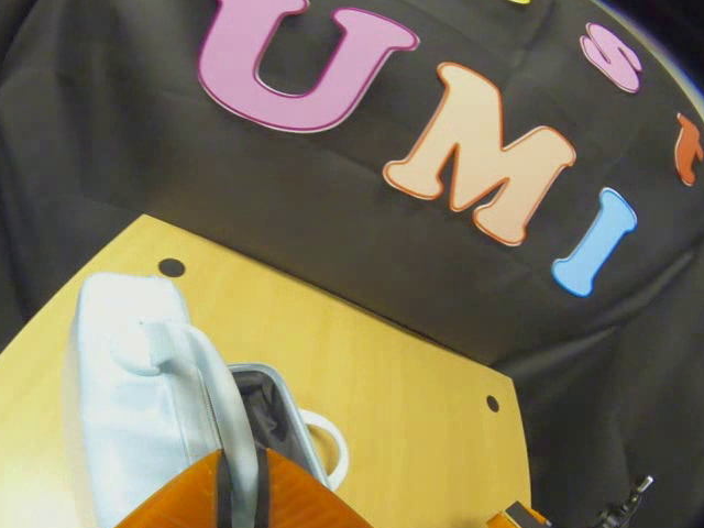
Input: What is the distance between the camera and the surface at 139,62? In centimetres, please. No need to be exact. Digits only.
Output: 44
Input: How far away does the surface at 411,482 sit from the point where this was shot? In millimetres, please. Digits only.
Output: 476
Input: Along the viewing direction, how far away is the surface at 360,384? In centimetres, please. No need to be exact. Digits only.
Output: 60
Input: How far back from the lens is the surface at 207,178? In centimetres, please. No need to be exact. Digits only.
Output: 61
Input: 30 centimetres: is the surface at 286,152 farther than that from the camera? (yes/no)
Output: yes
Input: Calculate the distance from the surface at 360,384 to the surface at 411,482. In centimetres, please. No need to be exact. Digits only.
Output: 22
